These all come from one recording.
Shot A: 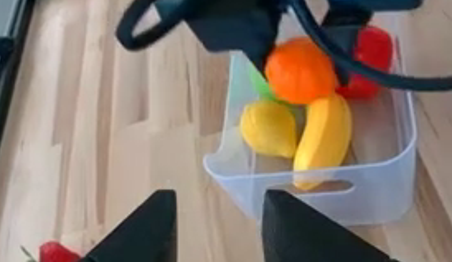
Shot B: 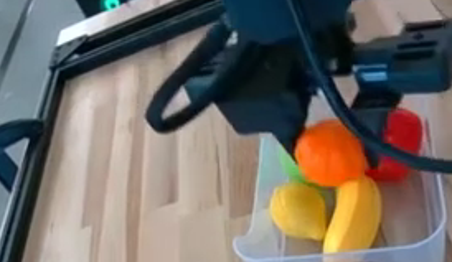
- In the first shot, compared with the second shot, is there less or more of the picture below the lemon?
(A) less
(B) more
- (B)
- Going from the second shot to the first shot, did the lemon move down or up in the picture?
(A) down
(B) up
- (B)
